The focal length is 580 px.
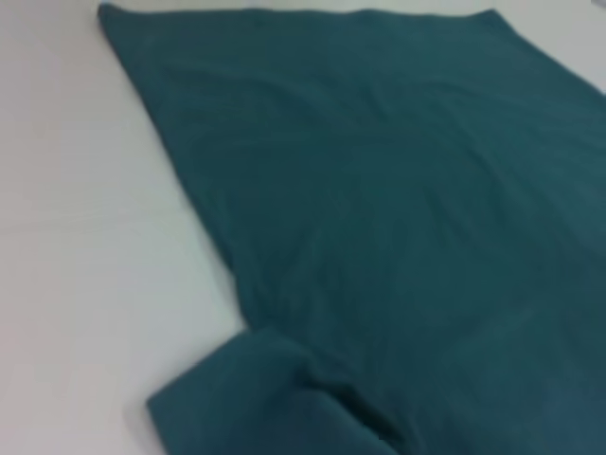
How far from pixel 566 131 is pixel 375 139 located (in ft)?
0.717

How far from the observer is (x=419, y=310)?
1.185 feet

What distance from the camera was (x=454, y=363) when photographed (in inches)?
13.16

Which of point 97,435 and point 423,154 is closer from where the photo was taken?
point 97,435

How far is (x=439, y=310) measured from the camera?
36.5 centimetres

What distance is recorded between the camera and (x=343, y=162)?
471 mm

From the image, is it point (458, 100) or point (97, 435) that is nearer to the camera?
point (97, 435)

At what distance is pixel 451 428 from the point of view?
0.985 feet

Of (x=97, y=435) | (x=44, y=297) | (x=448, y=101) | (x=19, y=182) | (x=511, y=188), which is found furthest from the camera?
(x=448, y=101)

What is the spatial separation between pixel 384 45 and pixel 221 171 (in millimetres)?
328

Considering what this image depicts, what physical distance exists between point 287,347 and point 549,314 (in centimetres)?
18.5

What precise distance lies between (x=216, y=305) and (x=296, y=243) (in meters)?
0.077

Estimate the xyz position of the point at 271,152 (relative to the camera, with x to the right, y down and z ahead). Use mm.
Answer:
(-21, -63, 463)

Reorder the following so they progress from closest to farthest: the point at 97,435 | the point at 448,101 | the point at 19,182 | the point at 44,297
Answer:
the point at 97,435, the point at 44,297, the point at 19,182, the point at 448,101

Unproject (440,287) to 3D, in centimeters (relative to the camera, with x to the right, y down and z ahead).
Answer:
(9.5, 3.7, 38.1)

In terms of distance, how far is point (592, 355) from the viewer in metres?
0.361

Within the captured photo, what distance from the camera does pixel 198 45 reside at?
576 mm

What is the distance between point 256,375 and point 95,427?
7.9 centimetres

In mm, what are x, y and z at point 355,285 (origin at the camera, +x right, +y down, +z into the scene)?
(37, 35, 366)

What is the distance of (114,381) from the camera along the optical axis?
0.289 m

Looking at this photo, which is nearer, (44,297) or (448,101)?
(44,297)

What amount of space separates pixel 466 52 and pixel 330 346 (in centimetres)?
49.8

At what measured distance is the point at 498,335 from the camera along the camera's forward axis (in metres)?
0.359
